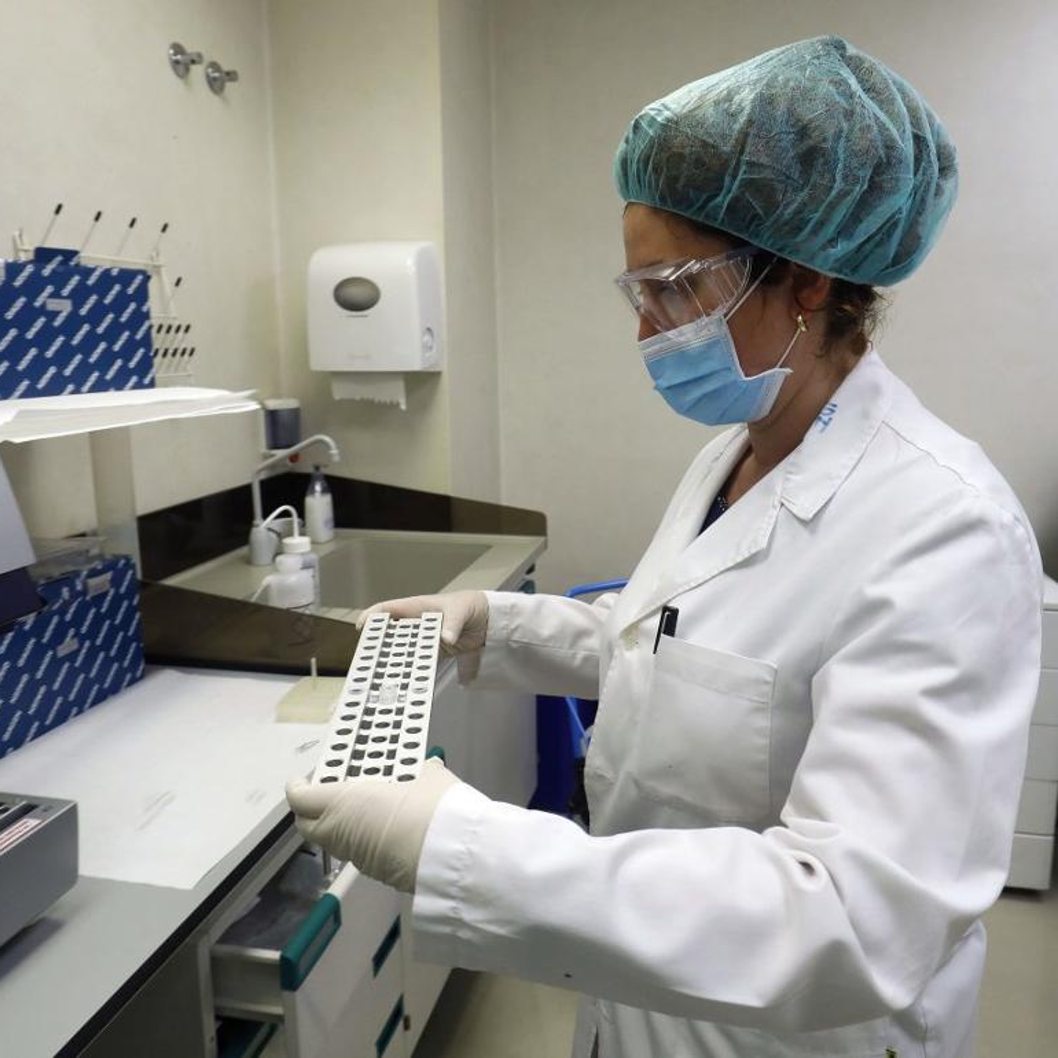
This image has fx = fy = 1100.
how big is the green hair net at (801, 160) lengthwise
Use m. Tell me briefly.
About 0.251m, I think.
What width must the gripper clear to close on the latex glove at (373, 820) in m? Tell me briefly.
Looks like 0.096m.
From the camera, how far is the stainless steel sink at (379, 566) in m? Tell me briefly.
Estimated at 2.090m.
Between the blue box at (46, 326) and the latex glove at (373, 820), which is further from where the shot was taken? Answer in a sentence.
The blue box is deeper.
